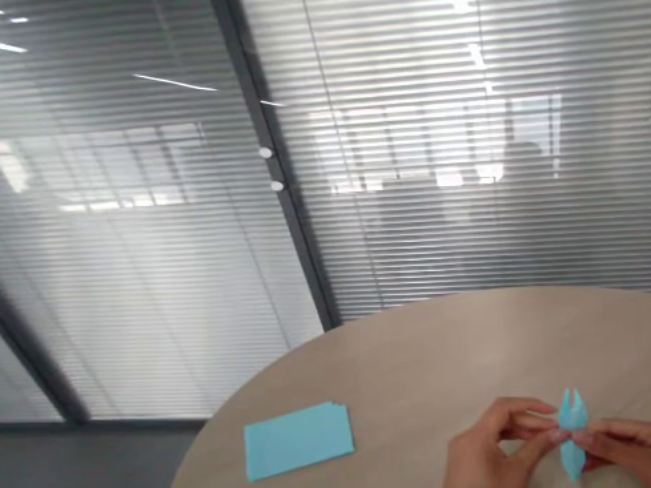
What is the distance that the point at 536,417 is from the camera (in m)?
0.281

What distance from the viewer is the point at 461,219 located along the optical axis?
283.2 cm

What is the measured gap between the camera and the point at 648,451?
22.3cm

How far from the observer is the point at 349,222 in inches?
125.71

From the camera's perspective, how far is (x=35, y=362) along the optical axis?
75.97 inches

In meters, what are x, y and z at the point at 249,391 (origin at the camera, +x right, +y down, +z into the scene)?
(-0.101, 0.275, 0.645)

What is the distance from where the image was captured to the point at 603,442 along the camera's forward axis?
0.251 meters

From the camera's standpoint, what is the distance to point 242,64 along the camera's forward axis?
119.9 cm

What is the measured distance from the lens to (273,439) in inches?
20.00

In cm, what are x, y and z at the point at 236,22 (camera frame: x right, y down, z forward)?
(-16.5, -64.4, 115.8)

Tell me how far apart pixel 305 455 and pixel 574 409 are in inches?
12.04

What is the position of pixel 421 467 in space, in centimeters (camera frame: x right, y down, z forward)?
(8.7, 29.7, 39.3)

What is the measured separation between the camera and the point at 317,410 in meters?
0.548
